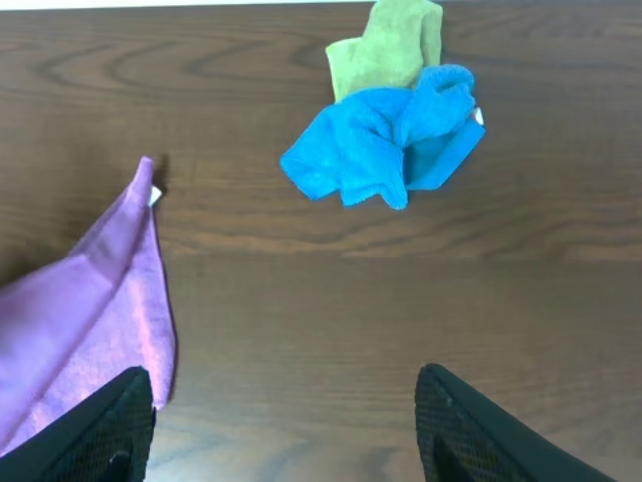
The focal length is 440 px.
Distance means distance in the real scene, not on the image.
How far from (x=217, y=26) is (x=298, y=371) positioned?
445 millimetres

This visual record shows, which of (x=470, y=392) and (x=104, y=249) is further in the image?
(x=104, y=249)

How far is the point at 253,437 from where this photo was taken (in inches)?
15.68

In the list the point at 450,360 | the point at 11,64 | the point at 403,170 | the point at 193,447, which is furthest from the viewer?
the point at 11,64

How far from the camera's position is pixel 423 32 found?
0.487 meters

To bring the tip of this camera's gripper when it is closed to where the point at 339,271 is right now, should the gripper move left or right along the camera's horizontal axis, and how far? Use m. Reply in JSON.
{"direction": "right", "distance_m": 0.027}

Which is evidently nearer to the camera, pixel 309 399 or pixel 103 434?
pixel 103 434

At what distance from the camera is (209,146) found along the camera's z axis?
0.497m

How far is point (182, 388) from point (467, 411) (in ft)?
1.273

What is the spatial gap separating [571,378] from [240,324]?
1.039 feet

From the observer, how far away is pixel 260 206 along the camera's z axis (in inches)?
18.65

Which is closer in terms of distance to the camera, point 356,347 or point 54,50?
point 356,347

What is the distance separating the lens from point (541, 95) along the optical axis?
529 millimetres

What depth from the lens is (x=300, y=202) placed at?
0.477 meters

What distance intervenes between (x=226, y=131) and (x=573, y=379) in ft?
1.434

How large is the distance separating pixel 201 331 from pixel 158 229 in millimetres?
123

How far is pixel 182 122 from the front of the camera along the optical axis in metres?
0.507

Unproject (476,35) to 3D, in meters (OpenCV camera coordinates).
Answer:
(0.192, -0.255, 0.556)

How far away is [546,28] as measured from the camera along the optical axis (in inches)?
22.10

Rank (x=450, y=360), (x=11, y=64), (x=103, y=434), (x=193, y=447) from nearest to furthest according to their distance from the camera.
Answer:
(x=103, y=434) → (x=193, y=447) → (x=450, y=360) → (x=11, y=64)

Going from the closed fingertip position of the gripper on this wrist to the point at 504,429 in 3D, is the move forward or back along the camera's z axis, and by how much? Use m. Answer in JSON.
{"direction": "back", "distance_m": 0.027}

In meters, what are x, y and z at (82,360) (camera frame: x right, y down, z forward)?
(-0.239, 0.120, 0.412)

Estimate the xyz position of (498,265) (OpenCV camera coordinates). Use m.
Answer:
(0.178, 0.025, 0.460)

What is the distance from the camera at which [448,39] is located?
0.554 meters

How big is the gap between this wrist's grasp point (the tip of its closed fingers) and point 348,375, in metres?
0.340

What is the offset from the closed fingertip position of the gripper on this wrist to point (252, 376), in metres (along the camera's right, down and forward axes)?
(-0.058, 0.097, 0.321)

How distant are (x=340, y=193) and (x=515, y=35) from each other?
30.8cm
